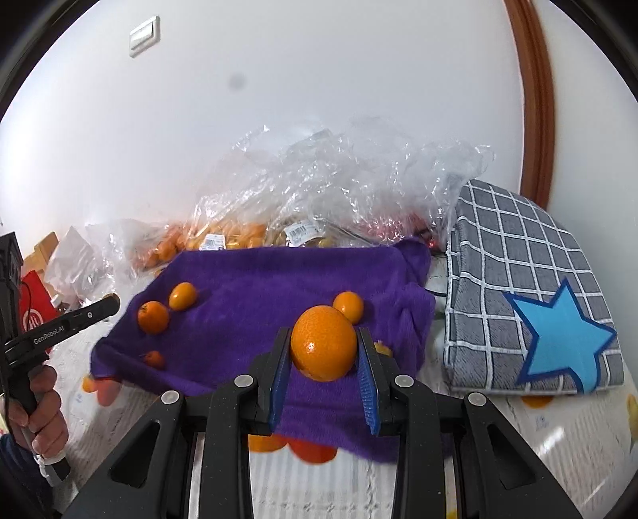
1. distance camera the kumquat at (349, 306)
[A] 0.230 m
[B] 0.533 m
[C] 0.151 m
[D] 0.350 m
[A]
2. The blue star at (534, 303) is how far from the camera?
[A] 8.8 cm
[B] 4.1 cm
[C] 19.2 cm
[C]
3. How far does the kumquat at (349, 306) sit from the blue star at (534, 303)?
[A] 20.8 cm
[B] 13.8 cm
[A]
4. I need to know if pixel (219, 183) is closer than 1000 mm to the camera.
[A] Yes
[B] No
[A]
